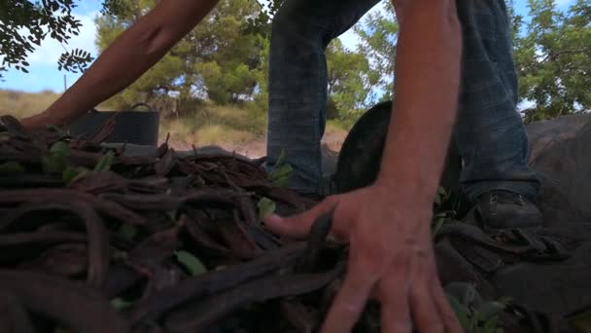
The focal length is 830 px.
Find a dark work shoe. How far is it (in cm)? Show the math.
Position in the image: (506, 210)
Edges: (476, 205), (541, 217)
Span in the image = √((541 - 476)² + (217 - 205)²) = 66 px
True span ≈ 17.0 cm
Distance = focal length × true span / span in the image = 830 × 17.0 / 66 = 213.8 cm
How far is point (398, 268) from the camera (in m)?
1.749
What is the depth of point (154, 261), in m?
1.692
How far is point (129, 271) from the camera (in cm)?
168.7
